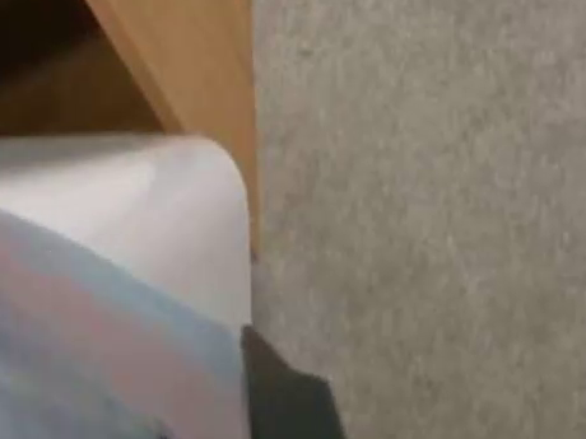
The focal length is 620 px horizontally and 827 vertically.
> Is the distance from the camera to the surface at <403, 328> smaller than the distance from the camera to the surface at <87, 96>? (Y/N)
Y.
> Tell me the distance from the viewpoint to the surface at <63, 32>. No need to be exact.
About 25in.
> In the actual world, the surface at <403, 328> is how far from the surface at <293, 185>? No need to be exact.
About 6in.
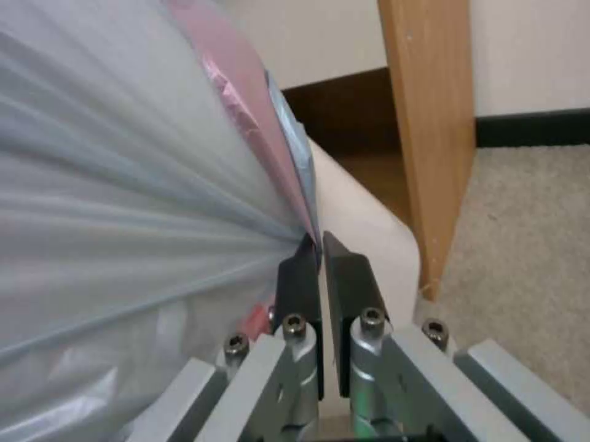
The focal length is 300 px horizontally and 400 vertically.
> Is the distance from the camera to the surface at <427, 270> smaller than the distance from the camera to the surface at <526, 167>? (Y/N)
Y.
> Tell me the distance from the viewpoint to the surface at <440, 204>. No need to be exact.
About 19in.
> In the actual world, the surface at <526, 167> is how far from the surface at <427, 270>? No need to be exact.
About 11in.
